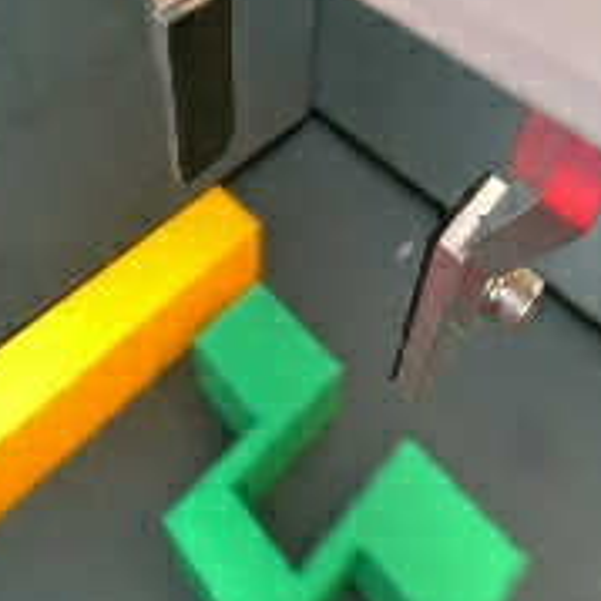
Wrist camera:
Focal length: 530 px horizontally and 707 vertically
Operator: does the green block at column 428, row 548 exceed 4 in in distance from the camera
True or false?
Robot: true
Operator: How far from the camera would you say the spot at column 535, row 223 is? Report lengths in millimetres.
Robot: 98 mm.
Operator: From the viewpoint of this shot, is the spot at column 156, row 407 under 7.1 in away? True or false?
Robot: false
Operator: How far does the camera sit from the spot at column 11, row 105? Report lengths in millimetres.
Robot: The camera is 285 mm from the spot at column 11, row 105.
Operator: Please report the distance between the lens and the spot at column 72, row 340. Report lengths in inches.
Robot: 9.8 in, roughly.
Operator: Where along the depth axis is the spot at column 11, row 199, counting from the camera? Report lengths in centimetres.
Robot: Roughly 28.6 cm from the viewpoint.
